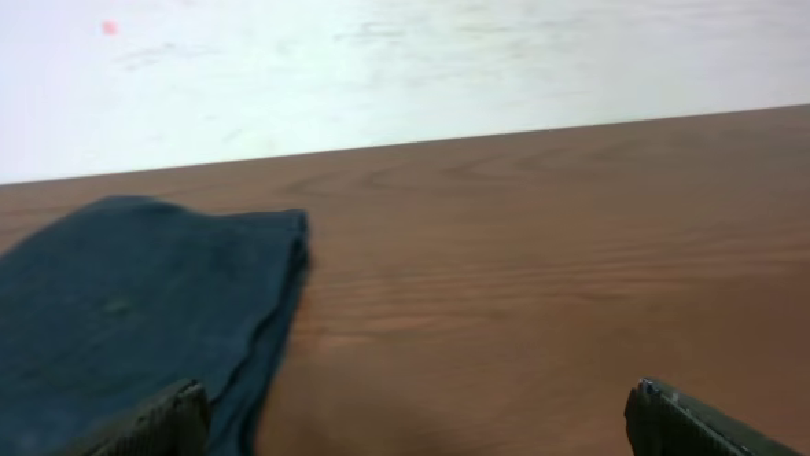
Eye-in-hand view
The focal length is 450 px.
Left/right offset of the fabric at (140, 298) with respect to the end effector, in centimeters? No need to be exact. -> left by 20 cm
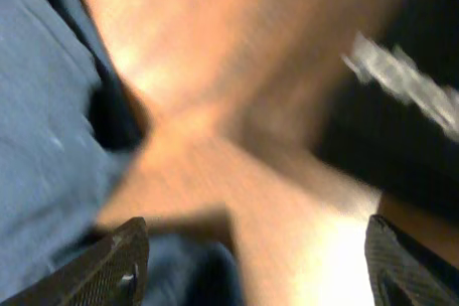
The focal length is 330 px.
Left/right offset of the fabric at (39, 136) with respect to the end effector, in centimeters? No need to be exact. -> left by 14 cm
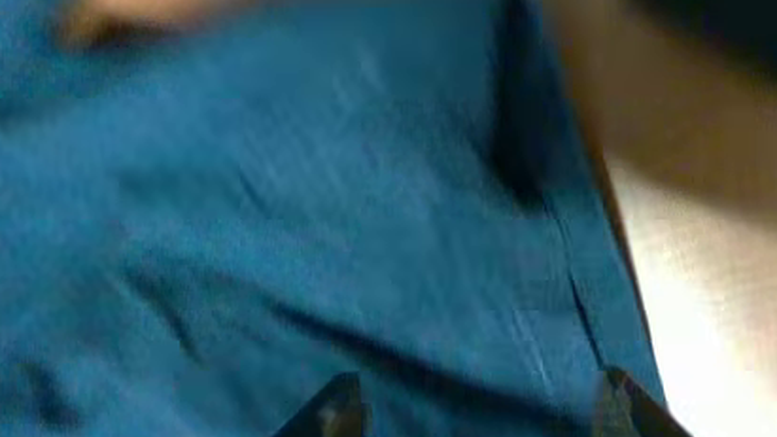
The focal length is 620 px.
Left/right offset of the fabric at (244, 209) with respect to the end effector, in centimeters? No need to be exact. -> left by 7 cm
